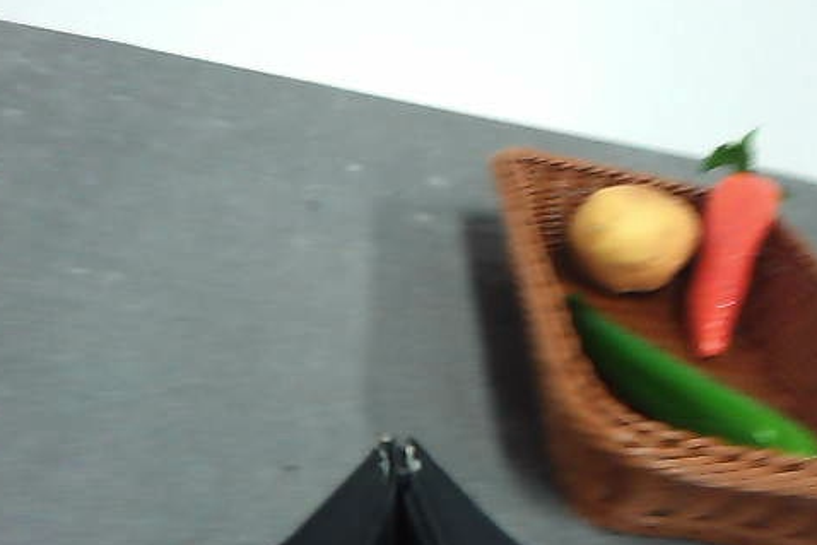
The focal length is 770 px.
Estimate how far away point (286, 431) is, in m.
0.322
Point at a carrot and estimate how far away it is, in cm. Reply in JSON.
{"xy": [727, 258], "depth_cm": 45.3}
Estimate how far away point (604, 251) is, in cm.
44.1
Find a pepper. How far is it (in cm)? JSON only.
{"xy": [687, 392], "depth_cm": 34.8}
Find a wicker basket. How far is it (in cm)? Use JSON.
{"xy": [696, 487], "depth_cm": 27.5}
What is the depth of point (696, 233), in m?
0.456
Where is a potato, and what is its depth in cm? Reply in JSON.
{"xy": [636, 236], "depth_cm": 43.6}
